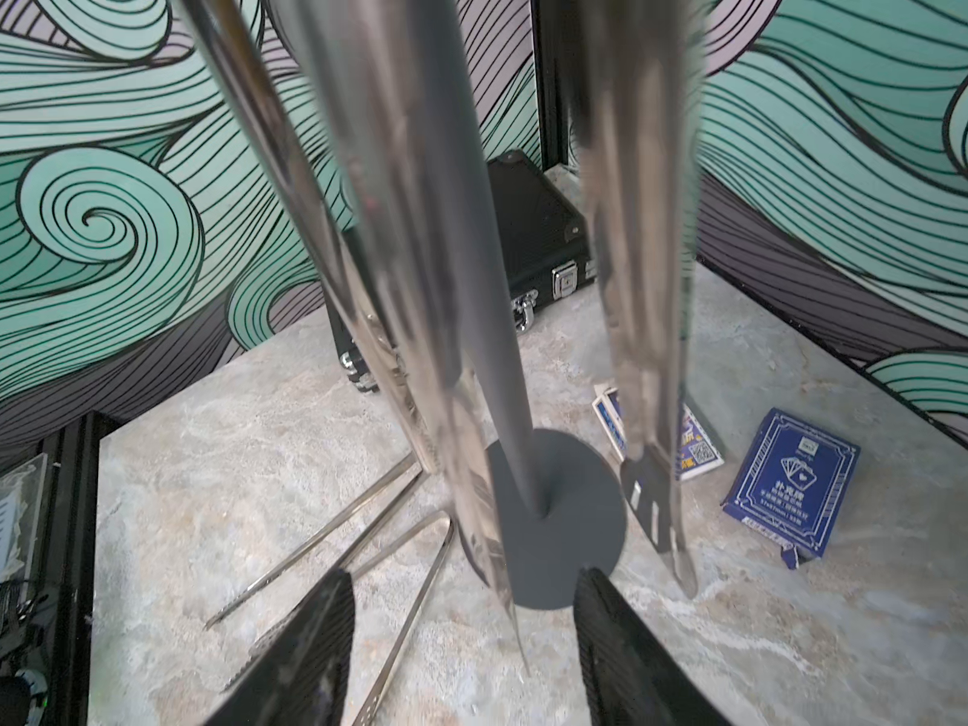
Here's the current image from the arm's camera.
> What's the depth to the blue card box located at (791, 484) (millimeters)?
312 millimeters.
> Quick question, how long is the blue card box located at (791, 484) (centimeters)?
9.7 centimeters.
